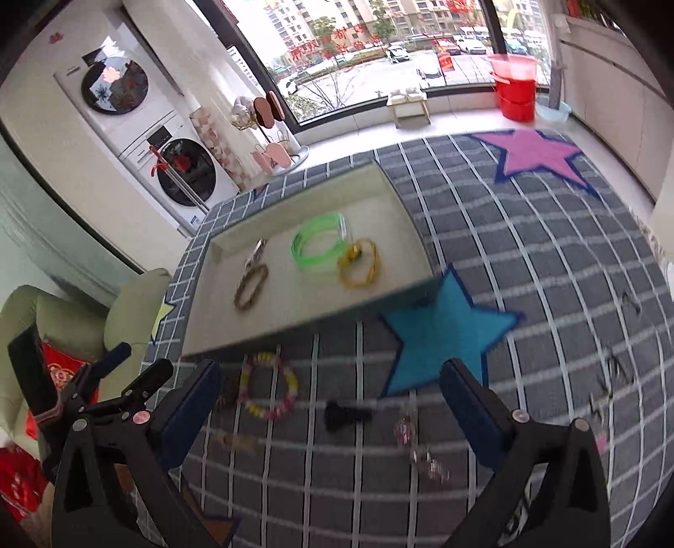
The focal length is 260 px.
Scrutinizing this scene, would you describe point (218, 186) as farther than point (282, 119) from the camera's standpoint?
Yes

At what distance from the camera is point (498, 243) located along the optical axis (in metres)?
0.215

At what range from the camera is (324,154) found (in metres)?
1.682

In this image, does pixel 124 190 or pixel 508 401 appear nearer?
pixel 508 401

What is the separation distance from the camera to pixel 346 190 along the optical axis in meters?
0.337

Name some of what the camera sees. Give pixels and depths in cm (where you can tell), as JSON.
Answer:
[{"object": "pink-and-yellow bead bracelet", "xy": [270, 390]}, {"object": "shallow pale tray", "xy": [295, 321]}, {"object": "blue star", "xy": [442, 333], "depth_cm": 19.8}, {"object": "pink star", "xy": [535, 154]}, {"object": "grey checked rug", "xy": [527, 261], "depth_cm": 19.1}]

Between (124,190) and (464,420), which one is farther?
(124,190)

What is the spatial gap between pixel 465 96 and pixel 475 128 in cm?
38.4

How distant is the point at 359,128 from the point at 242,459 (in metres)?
2.092

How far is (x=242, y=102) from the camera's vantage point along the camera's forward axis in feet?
4.501

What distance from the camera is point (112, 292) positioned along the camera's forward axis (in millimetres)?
792

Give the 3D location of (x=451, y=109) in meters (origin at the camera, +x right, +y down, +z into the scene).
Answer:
(0.885, -1.299, 1.406)

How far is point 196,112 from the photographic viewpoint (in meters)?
1.339

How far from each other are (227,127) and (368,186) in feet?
5.856

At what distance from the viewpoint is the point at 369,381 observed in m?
0.202

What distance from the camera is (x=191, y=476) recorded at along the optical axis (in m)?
0.206

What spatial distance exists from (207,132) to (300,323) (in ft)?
6.167

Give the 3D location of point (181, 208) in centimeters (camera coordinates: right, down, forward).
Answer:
(-91.3, -49.1, 135.4)
